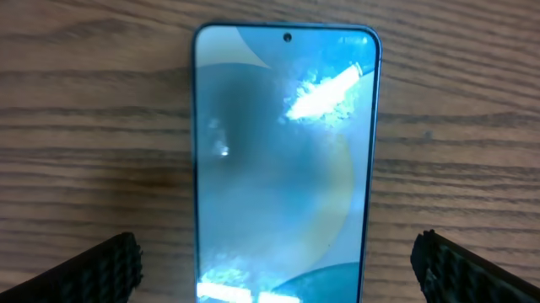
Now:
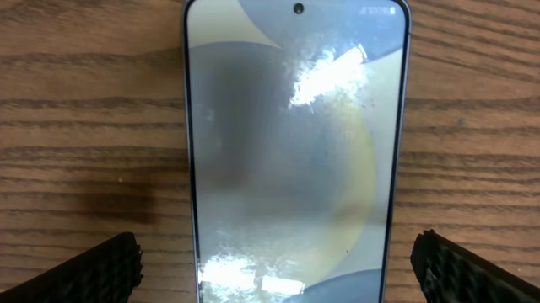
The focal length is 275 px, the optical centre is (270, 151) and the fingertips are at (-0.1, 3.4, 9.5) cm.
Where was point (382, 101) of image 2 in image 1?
[358, 115]
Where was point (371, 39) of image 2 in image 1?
[347, 63]
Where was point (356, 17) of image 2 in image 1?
[335, 45]
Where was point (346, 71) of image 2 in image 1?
[327, 89]
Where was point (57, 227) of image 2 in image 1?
[75, 219]
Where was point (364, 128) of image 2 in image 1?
[342, 137]
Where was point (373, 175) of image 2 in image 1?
[350, 178]
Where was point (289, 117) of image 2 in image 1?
[279, 126]
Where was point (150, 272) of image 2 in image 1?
[155, 262]
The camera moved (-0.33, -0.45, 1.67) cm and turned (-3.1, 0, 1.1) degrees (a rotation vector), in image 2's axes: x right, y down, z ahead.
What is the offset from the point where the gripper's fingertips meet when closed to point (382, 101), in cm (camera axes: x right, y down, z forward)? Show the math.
In image 1: (358, 115)
Lens distortion: small
With the camera's turn undone = (358, 115) rotated by (3.1, 0, -1.1) degrees = (358, 98)
Parallax in x = 358 - 382 = -24 px
Pixels from centre = 358 - 270 = 88 px
Depth = (focal length × move right - pixels from centre × move ahead) / parallax = (275 × (-0.33) - 88 × 1.67) / (-24) = (-90.75 - 146.96) / (-24) = -237.71 / (-24) = 9.9 cm
Right of the camera = (x - centre x) × depth / focal length = (382 - 270) × 9.9 / 275 = 4.0 cm
Down from the camera = (y - centre y) × depth / focal length = (101 - 151) × 9.9 / 275 = -1.8 cm
Offset = (right, down, depth) - fingertips = (4.0, -1.8, 9.9) - (-0.1, 3.4, 9.5) = (4.1, -5.2, 0.4) cm
Between the fingers? no
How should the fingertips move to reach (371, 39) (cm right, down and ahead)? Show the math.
In image 1: (347, 63)
Lens distortion: small
With the camera's turn undone = (347, 63) rotated by (3.1, 0, -1.1) degrees = (347, 45)
Parallax in x = 347 - 371 = -24 px
Pixels from centre = 347 - 270 = 77 px
Depth = (focal length × move right - pixels from centre × move ahead) / parallax = (275 × (-0.33) - 77 × 1.67) / (-24) = (-90.75 - 128.59) / (-24) = -219.34 / (-24) = 9.1 cm
Right of the camera = (x - centre x) × depth / focal length = (371 - 270) × 9.1 / 275 = 3.3 cm
Down from the camera = (y - centre y) × depth / focal length = (39 - 151) × 9.1 / 275 = -3.7 cm
Offset = (right, down, depth) - fingertips = (3.3, -3.7, 9.1) - (-0.1, 3.4, 9.5) = (3.4, -7.1, -0.4) cm
Between the fingers? no
